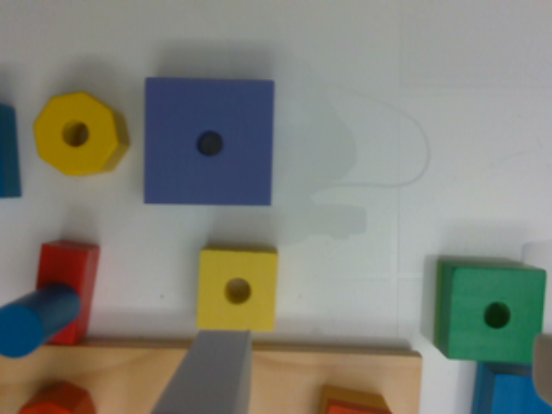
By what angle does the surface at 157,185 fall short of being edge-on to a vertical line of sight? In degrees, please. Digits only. 88
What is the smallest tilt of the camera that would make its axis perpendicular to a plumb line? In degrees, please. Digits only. 87
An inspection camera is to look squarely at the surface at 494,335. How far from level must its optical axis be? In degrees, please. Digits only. 89
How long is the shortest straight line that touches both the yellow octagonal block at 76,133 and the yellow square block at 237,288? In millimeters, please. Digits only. 78
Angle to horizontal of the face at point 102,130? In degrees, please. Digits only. 2
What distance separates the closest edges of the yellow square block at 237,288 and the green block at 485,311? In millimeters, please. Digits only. 109
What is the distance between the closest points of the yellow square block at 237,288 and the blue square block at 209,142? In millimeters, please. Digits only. 28
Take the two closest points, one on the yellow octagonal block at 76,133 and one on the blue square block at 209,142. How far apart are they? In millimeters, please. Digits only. 16
